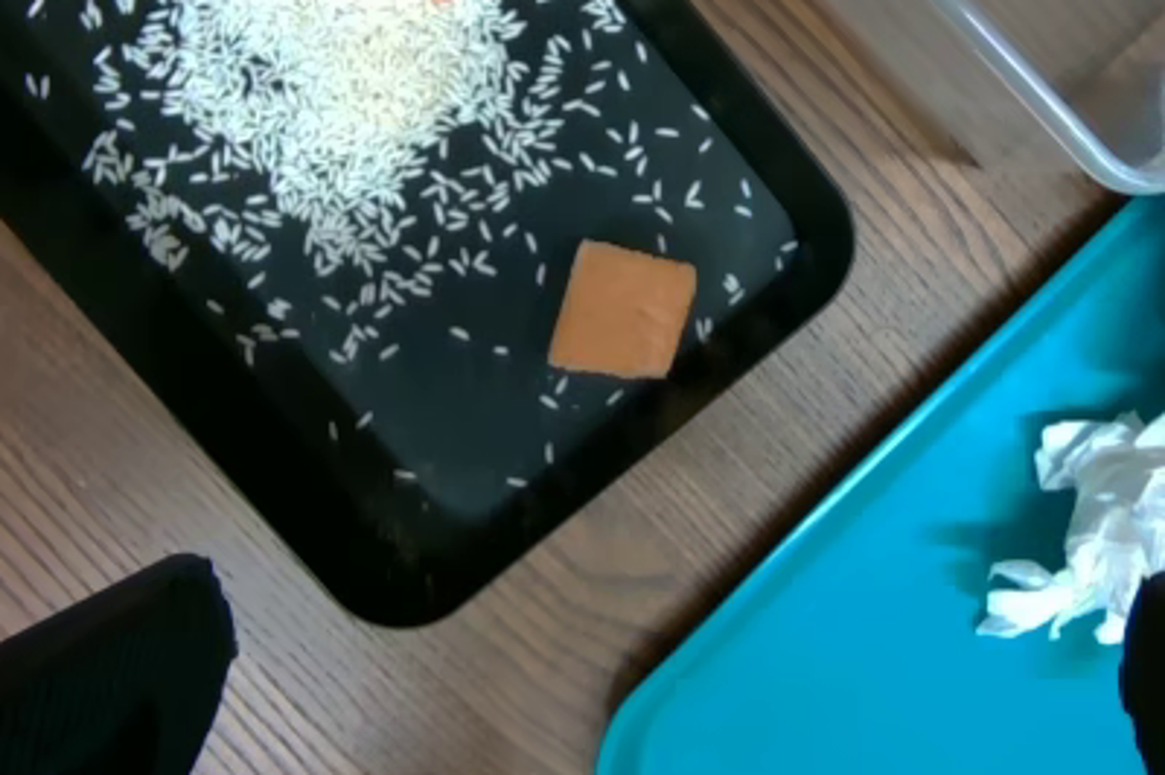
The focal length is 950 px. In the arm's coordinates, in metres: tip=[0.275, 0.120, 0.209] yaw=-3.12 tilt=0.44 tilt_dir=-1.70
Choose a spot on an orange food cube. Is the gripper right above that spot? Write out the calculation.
Orange food cube: at (633, 286)
Where the gripper would land: (628, 369)
Gap right in the image ≈ 0.002 m
Gap up in the image ≈ 0.025 m
Image right, in the arm's axes = (cos(yaw), sin(yaw)) = (cos(-3.12), sin(-3.12)) = (-1.000, -0.022)
Image up, in the arm's axes = (-sin(yaw), cos(yaw)) = (0.022, -1.000)
Move = gap right × image right + gap up × image up = 0.002 × (-1.000, -0.022) + 0.025 × (0.022, -1.000) = (-0.001, -0.025) m
Target = tip + move = (0.275, 0.120) + (-0.001, -0.025) = (0.274, 0.095) m
Length of the move = √((-0.001)² + (-0.025)²) = 0.025 m
Lined up (within 0.02 m)? 0.025 ≥ 0.02, so no
